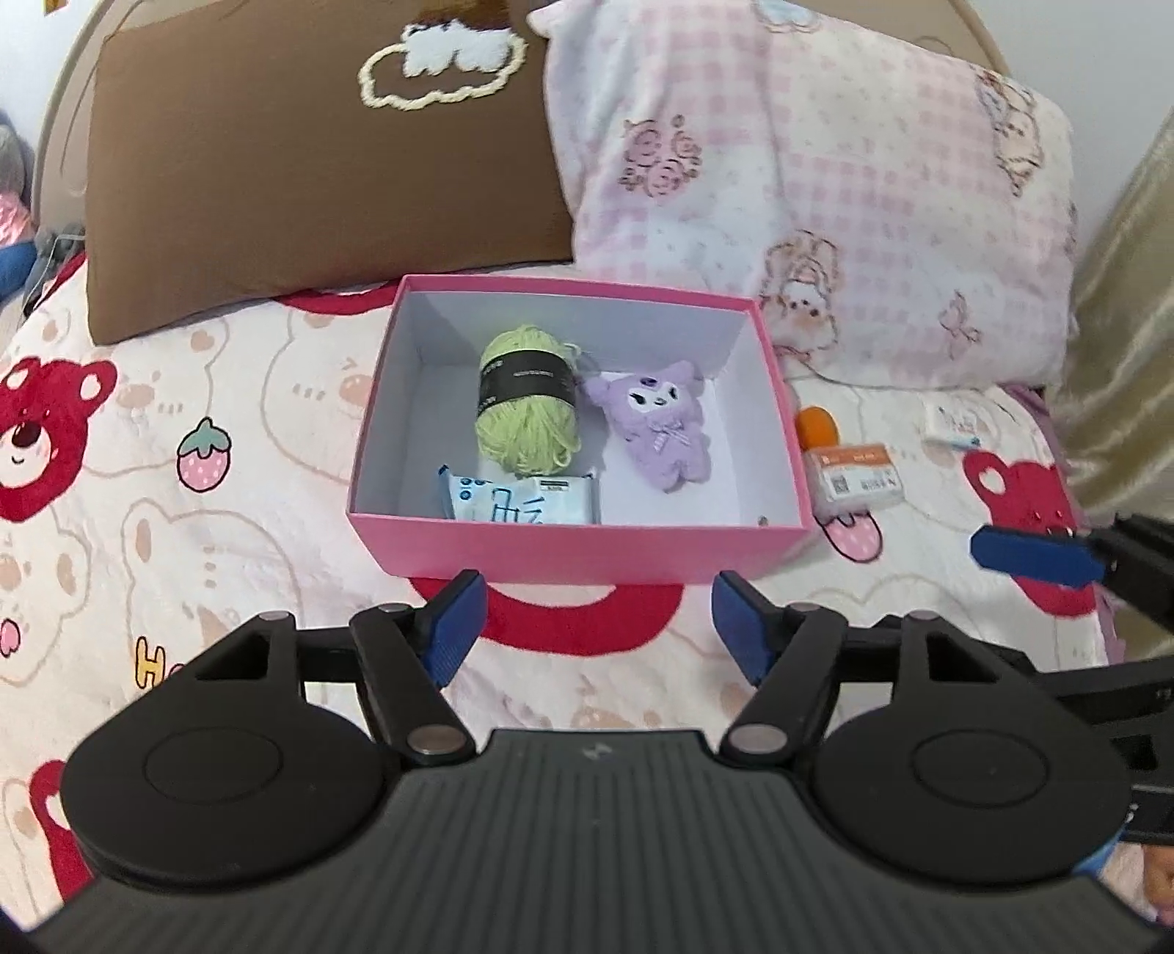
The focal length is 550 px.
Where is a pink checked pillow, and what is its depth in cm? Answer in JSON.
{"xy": [858, 180], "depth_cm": 43.1}
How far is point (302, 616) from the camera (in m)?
0.34
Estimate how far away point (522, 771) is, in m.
0.06
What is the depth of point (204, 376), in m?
0.45
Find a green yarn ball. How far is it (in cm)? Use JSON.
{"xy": [532, 435], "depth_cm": 39.5}
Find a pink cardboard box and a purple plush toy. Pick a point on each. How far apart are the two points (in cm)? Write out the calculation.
Pink cardboard box: at (679, 323), depth: about 45.0 cm
Purple plush toy: at (654, 412), depth: about 44.4 cm
Offset in the image plane: about 7.9 cm
Depth offset = 45.0 - 44.4 = 0.6 cm
Distance = sqrt(offset in the image plane^2 + depth offset^2) = sqrt(7.9^2 + 0.6^2) = 7.9 cm
